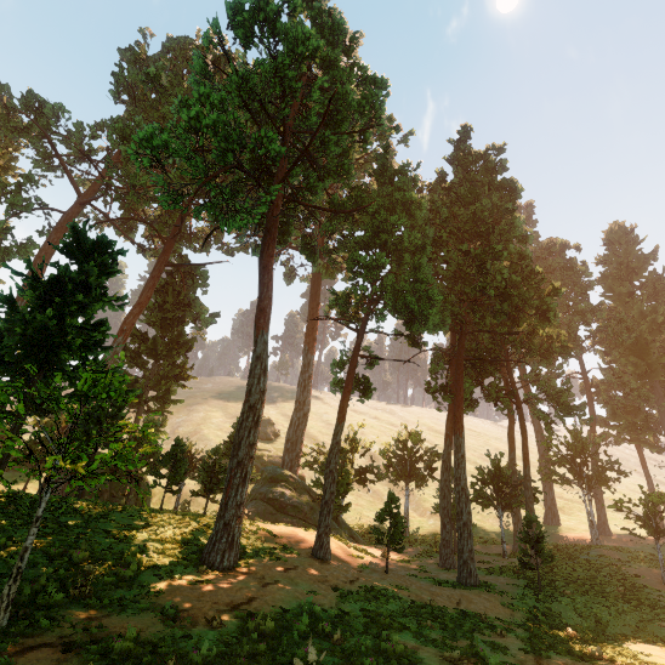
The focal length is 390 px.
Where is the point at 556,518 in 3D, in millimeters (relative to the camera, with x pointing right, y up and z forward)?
(21630, -18021, 36902)

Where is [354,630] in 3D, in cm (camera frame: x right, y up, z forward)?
(62, -820, 1047)

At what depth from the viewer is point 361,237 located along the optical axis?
2338cm

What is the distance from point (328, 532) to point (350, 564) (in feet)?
7.30

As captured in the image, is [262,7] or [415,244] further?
[415,244]

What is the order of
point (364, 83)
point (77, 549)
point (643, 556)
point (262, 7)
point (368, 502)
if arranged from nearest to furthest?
point (77, 549)
point (262, 7)
point (364, 83)
point (643, 556)
point (368, 502)

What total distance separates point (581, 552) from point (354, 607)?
2340 cm

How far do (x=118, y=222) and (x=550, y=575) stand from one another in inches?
2076

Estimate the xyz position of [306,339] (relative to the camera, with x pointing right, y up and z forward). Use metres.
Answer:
(-2.46, -0.67, 36.86)

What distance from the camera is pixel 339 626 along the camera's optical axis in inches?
409

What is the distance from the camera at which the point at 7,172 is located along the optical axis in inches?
1692

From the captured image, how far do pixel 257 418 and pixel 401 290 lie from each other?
1062cm

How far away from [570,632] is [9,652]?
18.2m

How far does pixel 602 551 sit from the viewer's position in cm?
2732

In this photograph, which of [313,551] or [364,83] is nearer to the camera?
[313,551]

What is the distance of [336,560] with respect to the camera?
17807 mm

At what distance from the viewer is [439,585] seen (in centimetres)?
1840

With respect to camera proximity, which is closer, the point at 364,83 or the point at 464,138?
the point at 364,83

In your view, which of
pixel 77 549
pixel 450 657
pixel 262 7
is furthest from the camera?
pixel 262 7

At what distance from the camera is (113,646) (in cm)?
733

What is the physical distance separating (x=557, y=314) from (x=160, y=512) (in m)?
25.5

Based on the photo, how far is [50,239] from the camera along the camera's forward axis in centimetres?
3394

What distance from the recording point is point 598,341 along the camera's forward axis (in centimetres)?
3829
